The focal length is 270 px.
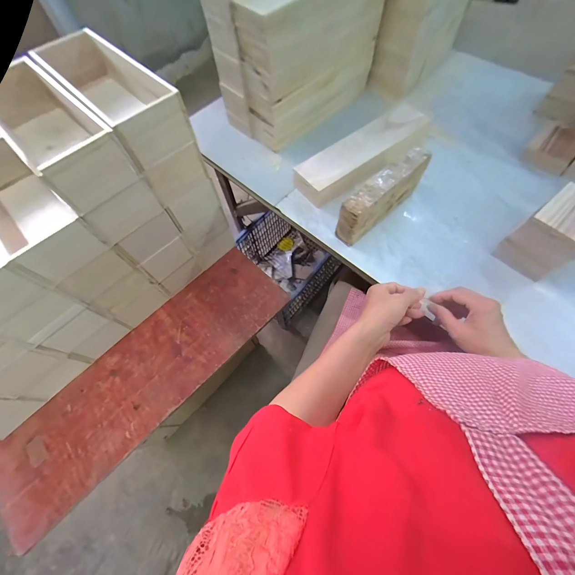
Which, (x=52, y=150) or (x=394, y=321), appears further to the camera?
(x=52, y=150)

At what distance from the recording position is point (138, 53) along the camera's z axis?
183.2 centimetres

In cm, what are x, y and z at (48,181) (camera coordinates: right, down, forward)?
(-35.2, -15.6, 40.1)

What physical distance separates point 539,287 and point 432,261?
0.186 metres

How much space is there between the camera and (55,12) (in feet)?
4.535

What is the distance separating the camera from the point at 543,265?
0.457 meters

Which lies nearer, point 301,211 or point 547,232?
point 547,232

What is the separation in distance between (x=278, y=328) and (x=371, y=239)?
0.718 meters

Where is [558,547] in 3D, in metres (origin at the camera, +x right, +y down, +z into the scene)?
(0.102, 0.098, 0.102)

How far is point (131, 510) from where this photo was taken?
3.126ft

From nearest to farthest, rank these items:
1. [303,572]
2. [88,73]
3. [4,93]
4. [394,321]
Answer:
[303,572] < [394,321] < [4,93] < [88,73]

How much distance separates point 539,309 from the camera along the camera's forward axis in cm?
47.7

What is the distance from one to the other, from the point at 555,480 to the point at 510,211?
1.936ft

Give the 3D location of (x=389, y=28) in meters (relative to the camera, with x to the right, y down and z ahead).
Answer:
(0.244, -0.621, 0.652)

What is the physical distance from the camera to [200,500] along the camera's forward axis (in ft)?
3.126

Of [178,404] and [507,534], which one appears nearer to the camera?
[507,534]

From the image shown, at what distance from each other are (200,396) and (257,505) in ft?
3.265

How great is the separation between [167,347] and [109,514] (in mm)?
729

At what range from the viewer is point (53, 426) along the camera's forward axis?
66.2 centimetres

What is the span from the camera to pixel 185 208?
62.4cm

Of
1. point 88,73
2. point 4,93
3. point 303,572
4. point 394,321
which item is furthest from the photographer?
point 88,73

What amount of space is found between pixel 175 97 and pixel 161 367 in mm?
602

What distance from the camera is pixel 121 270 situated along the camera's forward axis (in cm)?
60.8
